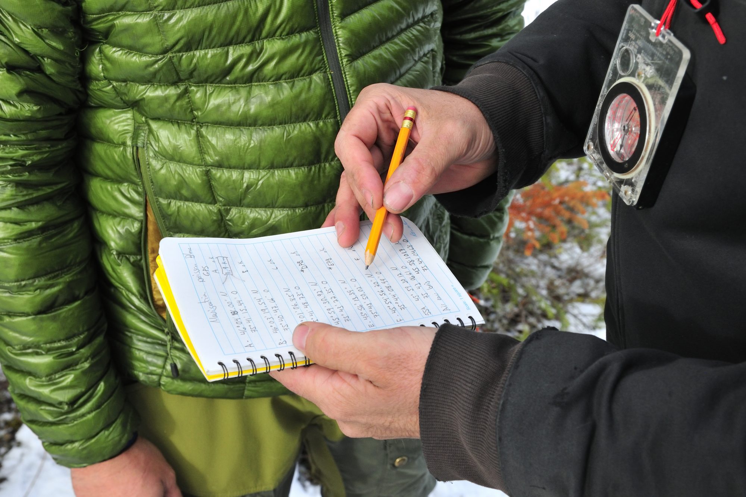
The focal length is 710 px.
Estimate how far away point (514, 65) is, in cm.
48.8
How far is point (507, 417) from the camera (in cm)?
35.7
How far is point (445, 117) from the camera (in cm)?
46.8
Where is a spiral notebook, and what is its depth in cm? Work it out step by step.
Pixel: (295, 290)
Edge pixels: (165, 301), (456, 281)
Size in pixels = sqrt((456 - 165)^2 + (301 - 281)^2) = 292 px
True size: about 18.5 cm
Distance = focal length * true size / size in pixels = 710 * 18.5 / 292 = 45.0 cm
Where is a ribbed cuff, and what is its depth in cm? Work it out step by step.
Pixel: (464, 403)
Edge pixels: (459, 478), (470, 330)
Size in pixels = sqrt((470 - 459)^2 + (478 - 330)^2) = 148 px
True size: about 8.0 cm
Distance = focal length * true size / size in pixels = 710 * 8.0 / 148 = 38.4 cm
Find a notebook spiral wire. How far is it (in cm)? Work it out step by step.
Pixel: (307, 362)
Edge pixels: (224, 374), (475, 320)
Size in pixels = sqrt((475 - 224)^2 + (374 - 320)^2) = 257 px
True size: about 15.1 cm
Distance = focal length * true size / size in pixels = 710 * 15.1 / 257 = 41.7 cm
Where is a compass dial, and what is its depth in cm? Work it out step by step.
Pixel: (623, 127)
Edge pixels: (620, 177), (628, 78)
Size in pixels = sqrt((628 - 620)^2 + (177 - 78)^2) = 99 px
True size: about 6.1 cm
Distance = focal length * true size / size in pixels = 710 * 6.1 / 99 = 43.7 cm
